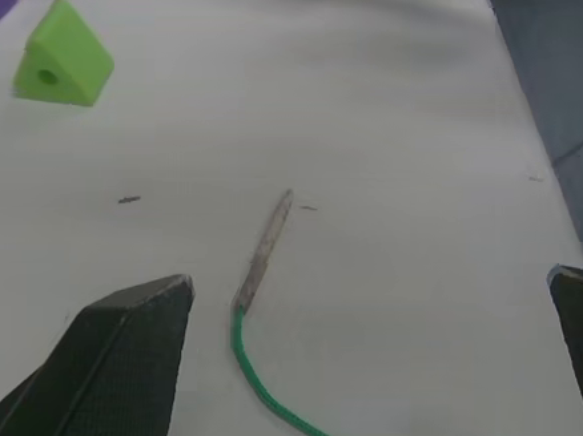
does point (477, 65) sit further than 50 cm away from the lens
no
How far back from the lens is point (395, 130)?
about 22.4 cm
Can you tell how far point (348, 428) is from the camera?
about 13.8 cm
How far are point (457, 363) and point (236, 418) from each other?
about 6.7 cm
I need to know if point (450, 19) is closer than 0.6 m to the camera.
yes
